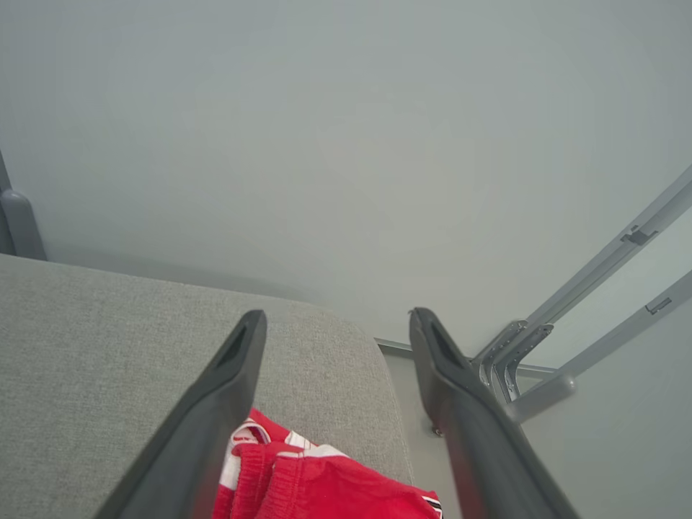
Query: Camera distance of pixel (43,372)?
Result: 240 millimetres
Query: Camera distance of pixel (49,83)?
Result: 419 millimetres
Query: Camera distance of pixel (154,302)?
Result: 321 millimetres
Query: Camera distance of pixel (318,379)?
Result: 328 millimetres
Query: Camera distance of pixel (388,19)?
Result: 411 millimetres
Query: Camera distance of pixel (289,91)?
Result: 458 millimetres
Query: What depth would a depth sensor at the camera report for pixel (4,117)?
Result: 442 millimetres
